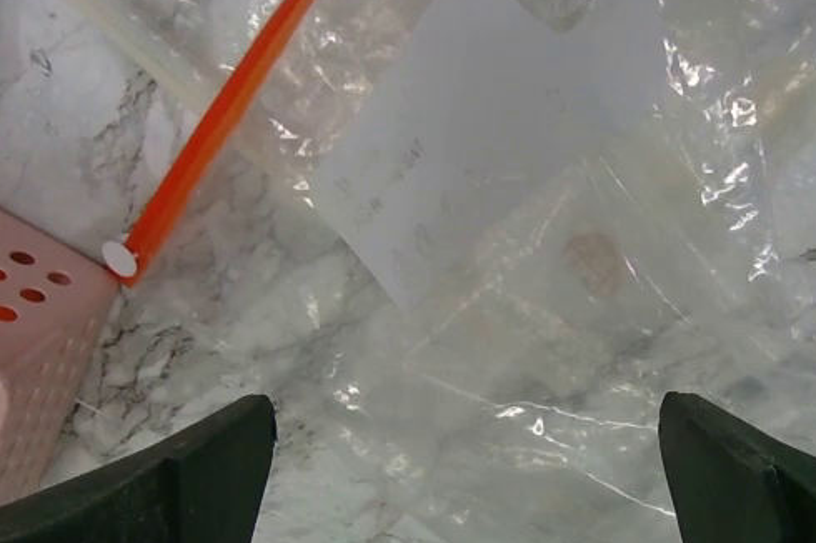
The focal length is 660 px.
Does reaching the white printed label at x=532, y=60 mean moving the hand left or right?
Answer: Right.
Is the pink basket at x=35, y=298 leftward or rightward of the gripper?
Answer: Left.
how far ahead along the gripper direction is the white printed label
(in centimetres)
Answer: About 13.2 cm.
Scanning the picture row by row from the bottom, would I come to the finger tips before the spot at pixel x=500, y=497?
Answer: No.
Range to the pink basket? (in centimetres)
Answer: About 23.7 cm.
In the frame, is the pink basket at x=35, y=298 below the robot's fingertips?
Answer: No.
